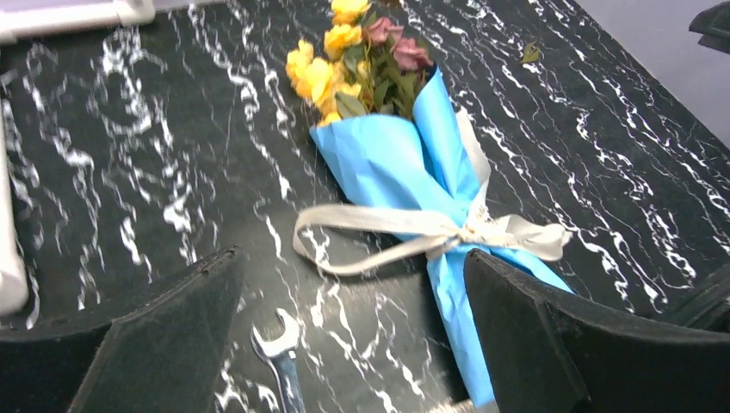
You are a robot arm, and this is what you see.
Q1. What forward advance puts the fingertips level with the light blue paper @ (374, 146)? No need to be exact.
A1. 0.23 m

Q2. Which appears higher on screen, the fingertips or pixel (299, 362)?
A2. The fingertips

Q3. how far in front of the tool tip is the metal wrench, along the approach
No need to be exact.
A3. 0.04 m

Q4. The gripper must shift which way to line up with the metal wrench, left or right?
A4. Left

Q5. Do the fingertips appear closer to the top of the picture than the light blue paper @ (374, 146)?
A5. No

